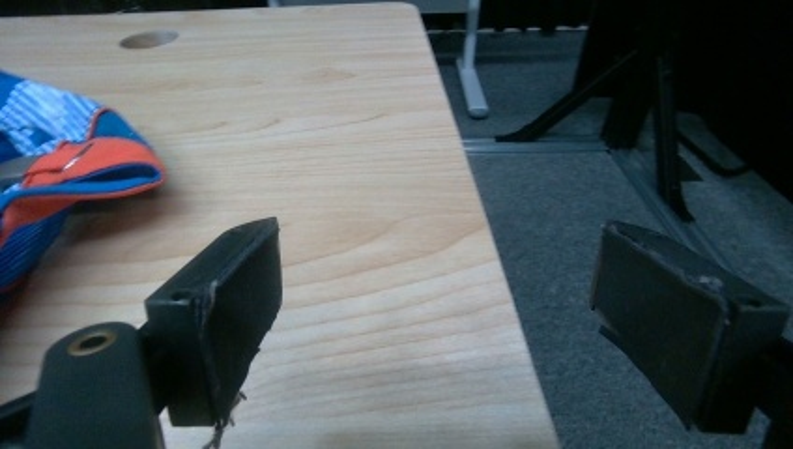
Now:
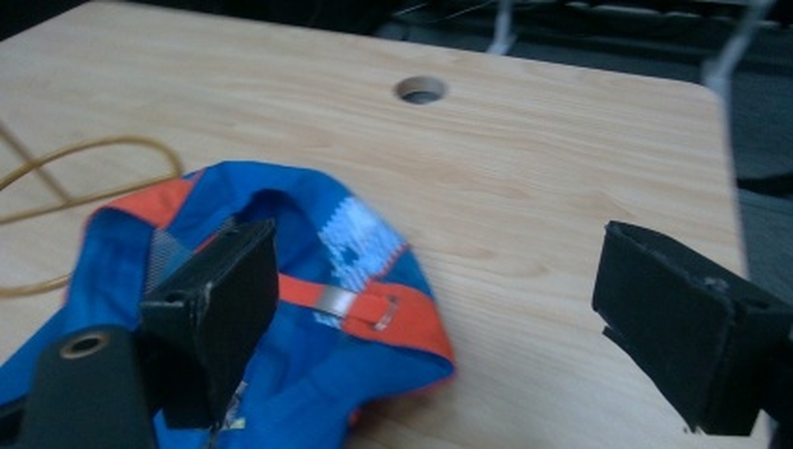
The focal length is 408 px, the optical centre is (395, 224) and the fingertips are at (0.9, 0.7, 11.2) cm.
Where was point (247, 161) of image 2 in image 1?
out of view
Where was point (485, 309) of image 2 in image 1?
[219, 158]
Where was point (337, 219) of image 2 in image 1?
[14, 101]
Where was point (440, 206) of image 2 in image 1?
[170, 106]
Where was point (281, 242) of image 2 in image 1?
out of view
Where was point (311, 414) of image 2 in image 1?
out of view
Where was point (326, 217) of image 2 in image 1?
[2, 103]
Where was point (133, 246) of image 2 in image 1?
out of view
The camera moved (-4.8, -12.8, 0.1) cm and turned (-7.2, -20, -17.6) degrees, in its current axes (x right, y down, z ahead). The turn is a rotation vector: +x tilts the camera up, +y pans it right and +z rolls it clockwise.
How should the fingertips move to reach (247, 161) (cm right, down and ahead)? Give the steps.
Same point in image 1: out of view, so can't triangulate
Depth by eye ≈ 24.7 cm
Right of the camera = (x - centre x) × depth / focal length = (247 - 395) × 24.7 / 408 = -9.0 cm
Down from the camera = (y - centre y) × depth / focal length = (161 - 224) × 24.7 / 408 = -3.8 cm
Offset = (right, down, depth) - fingertips = (-9.0, -3.8, 24.7) - (0.9, 0.7, 11.2) = (-9.9, -4.5, 13.5) cm
Would the fingertips close on that exact spot? no
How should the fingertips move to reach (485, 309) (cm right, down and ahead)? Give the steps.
Same point in image 1: (219, 158)
Lens distortion: small
Without the rotation = (219, 158) rotated by (7.2, 20, 17.6) degrees = (400, 84)
Disparity in y = 84 - 309 = -225 px
Pixels from centre = 84 - 224 = -140 px
Depth = (focal length × move down - pixels from centre × move ahead) / disparity = (408 × (-12.8) - (-140) × 0.1) / (-225) = (-5222.4 - (-14)) / (-225) = -5208.4 / (-225) = 23.1 cm
Right of the camera = (x - centre x) × depth / focal length = (485 - 395) × 23.1 / 408 = 5.1 cm
Down from the camera = (y - centre y) × depth / focal length = (309 - 224) × 23.1 / 408 = 4.8 cm
Offset = (right, down, depth) - fingertips = (5.1, 4.8, 23.1) - (0.9, 0.7, 11.2) = (4.2, 4.1, 11.9) cm
Would the fingertips close on that exact spot? no
